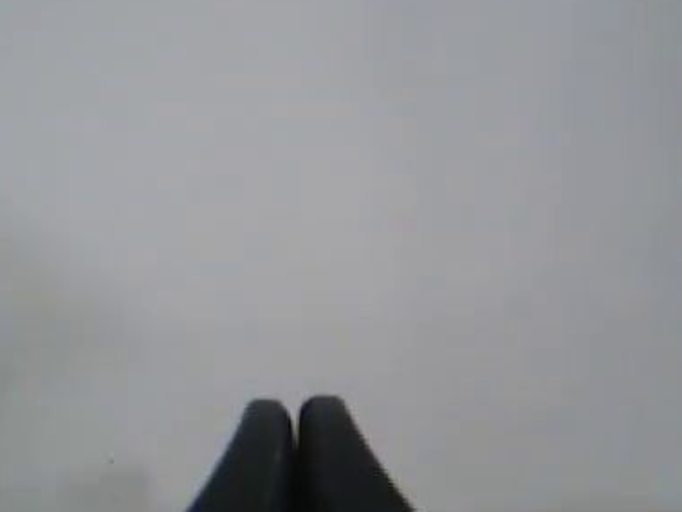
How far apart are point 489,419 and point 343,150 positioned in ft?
0.786

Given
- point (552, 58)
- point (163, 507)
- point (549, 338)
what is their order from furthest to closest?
1. point (163, 507)
2. point (549, 338)
3. point (552, 58)

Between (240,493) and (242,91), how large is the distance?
592mm

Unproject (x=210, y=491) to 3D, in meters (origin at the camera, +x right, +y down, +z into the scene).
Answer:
(-0.013, 0.024, 0.091)

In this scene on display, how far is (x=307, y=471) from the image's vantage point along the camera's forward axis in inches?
3.81

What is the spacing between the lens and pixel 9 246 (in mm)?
697

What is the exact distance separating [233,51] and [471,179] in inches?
7.93

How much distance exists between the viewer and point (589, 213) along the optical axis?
2.190 ft

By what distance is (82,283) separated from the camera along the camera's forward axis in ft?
2.299

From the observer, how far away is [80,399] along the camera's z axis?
0.723 meters

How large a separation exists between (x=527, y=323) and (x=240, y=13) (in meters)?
0.318

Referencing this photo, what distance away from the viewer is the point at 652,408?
0.699m

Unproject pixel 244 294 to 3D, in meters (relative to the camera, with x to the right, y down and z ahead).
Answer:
(-0.076, 0.030, 0.695)

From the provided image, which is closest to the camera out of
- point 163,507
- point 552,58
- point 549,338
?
point 552,58

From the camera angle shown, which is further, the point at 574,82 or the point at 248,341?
the point at 248,341

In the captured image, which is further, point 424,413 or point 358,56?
point 424,413

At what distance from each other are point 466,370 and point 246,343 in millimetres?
173

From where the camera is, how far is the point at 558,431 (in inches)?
27.84

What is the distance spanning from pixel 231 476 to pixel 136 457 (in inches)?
26.48

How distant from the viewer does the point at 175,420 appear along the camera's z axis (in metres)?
0.723

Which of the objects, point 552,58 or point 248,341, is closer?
point 552,58

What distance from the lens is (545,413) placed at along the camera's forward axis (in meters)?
0.704

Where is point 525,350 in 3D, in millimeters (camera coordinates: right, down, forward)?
(141, 72, 694)
